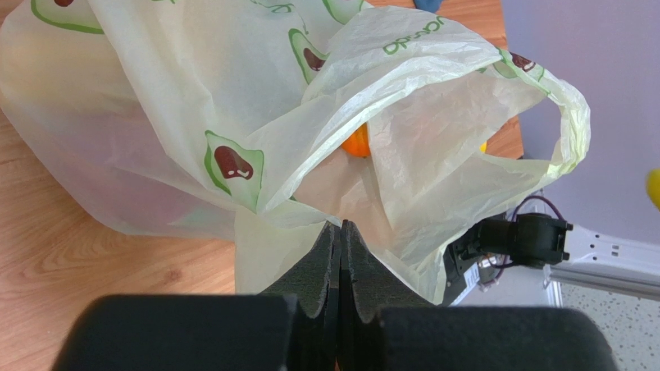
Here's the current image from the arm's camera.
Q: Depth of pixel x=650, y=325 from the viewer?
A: 1988 mm.
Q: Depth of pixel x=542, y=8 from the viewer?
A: 704 mm.
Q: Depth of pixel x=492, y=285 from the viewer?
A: 710 mm.
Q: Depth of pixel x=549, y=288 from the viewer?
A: 896 mm.
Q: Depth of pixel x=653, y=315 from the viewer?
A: 1960 mm.
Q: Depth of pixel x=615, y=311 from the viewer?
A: 2087 mm.
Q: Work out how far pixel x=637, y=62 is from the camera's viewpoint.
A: I'd say 639 mm.
